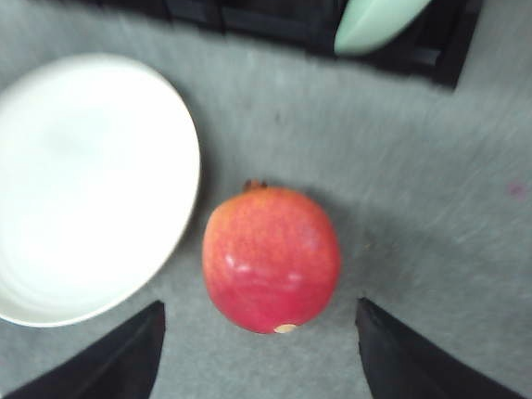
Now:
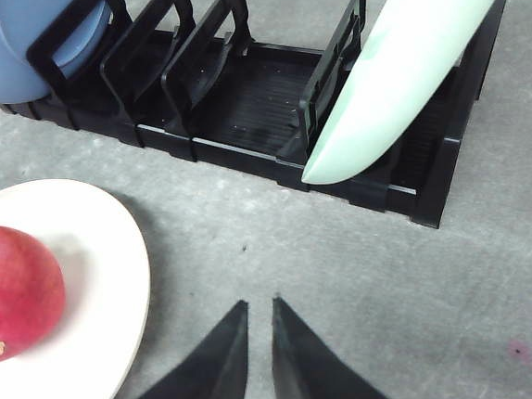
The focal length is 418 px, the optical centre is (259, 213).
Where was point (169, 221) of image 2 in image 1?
[204, 94]
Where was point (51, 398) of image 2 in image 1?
[122, 245]
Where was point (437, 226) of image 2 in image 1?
[453, 89]
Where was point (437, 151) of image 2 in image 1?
[465, 11]
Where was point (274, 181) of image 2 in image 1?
[303, 52]
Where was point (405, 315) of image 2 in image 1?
[421, 166]
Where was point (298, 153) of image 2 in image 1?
[328, 22]
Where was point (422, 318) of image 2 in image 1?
[436, 169]
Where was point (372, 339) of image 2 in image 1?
[392, 187]
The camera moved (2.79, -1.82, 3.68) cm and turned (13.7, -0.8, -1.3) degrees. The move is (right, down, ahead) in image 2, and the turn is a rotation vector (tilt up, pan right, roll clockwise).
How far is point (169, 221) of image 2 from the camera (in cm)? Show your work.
Same point in image 1: (204, 94)
Lens distortion: small
Corrected for the turn = (204, 94) rotated by (-13.7, 0.8, 1.3) degrees = (213, 196)
Disparity in x = 213 − 169 = 44 px
Pixels from centre = 213 − 259 = -46 px
Depth = (focal length × move right − pixels from centre × move ahead) ÷ disparity = (418 × 2.79 − (-46) × 3.68) ÷ 44 = (1166.22 − (-169.28)) ÷ 44 = 1335.5 ÷ 44 = 30.4 cm
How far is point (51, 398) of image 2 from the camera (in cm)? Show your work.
Same point in image 1: (122, 245)
Lens distortion: small
Corrected for the turn = (122, 245) rotated by (-13.7, 0.8, 1.3) degrees = (120, 346)
Disparity in x = 120 − 51 = 69 px
Pixels from centre = 120 − 259 = -139 px
Depth = (focal length × move right − pixels from centre × move ahead) ÷ disparity = (418 × 2.79 − (-139) × 3.68) ÷ 69 = (1166.22 − (-511.52)) ÷ 69 = 1677.74 ÷ 69 = 24.3 cm
